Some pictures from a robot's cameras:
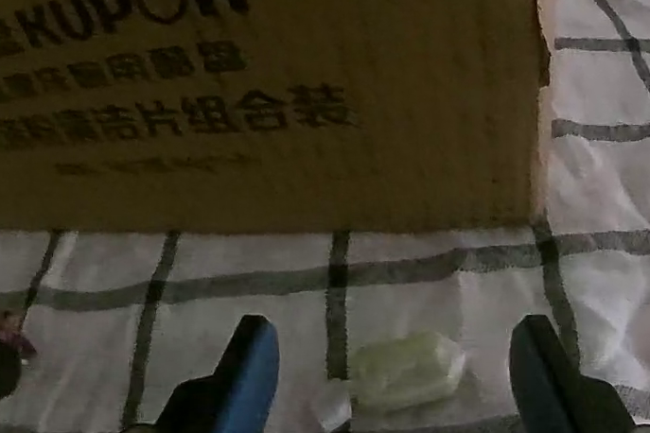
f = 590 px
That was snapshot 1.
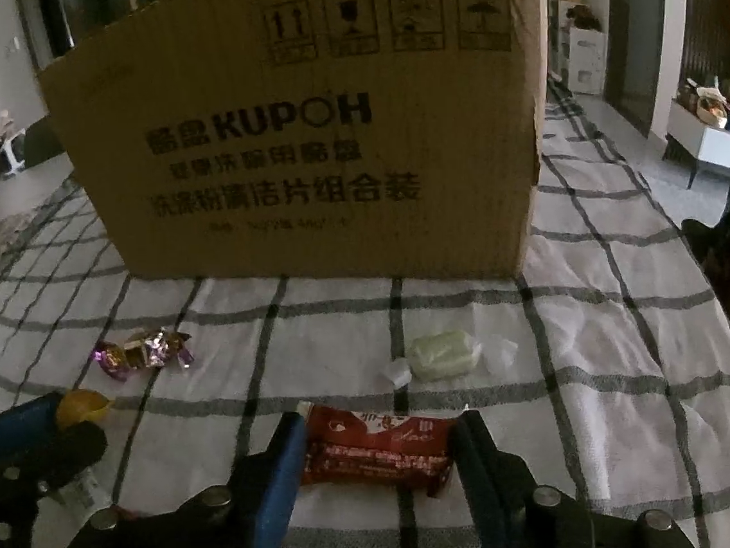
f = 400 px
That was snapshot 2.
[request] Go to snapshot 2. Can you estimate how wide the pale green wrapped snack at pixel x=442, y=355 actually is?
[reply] 1.8 cm
